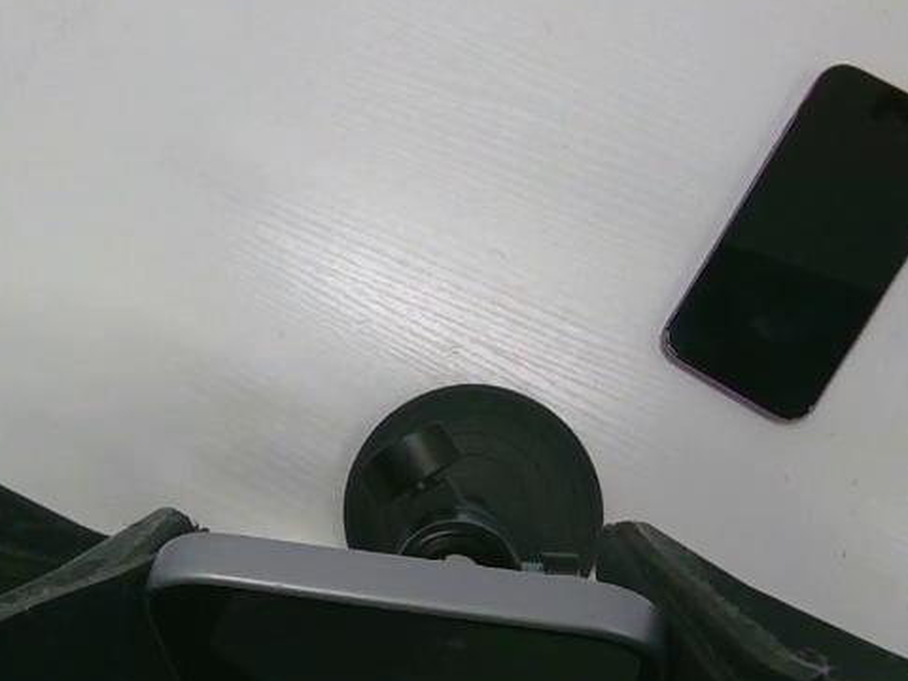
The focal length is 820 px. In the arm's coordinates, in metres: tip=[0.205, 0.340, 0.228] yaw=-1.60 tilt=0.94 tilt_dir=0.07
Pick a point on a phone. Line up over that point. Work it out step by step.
Phone: at (871, 154)
Spot straight below the gripper: (402, 529)
Gap right in the picture ≈ 0.170 m
Gap up in the picture ≈ 0.148 m
Picture right, in the arm's axes = (cos(yaw), sin(yaw)) = (cos(-1.60), sin(-1.60)) = (-0.029, -1.000)
Picture up, in the arm's axes = (-sin(yaw), cos(yaw)) = (1.000, -0.029)
Move = gap right · picture right + gap up · picture up = 0.170 · (-0.029, -1.000) + 0.148 · (1.000, -0.029) = (0.143, -0.174) m
New position = tip + move = (0.205, 0.340) + (0.143, -0.174) = (0.348, 0.166) m
Distance to move = √(0.143² + (-0.174)²) = 0.225 m
Lined up before the move (within 0.02 m)? 0.225 ≥ 0.02, so no
